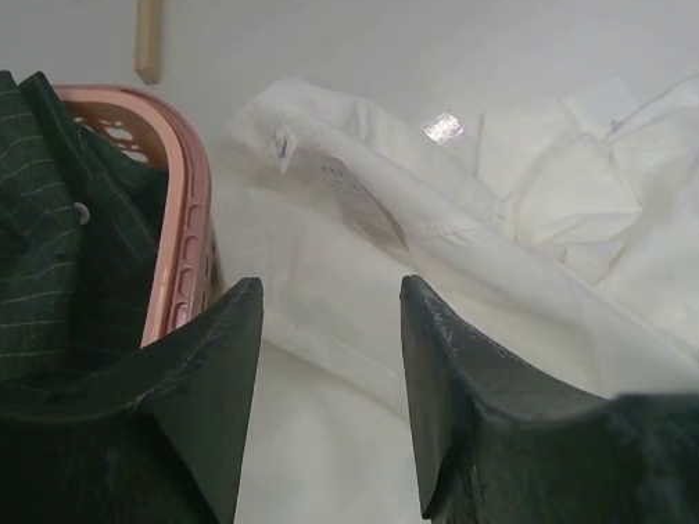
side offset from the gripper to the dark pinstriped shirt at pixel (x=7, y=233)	left 5.8 in
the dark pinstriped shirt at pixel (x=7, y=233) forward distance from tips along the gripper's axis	2.6 in
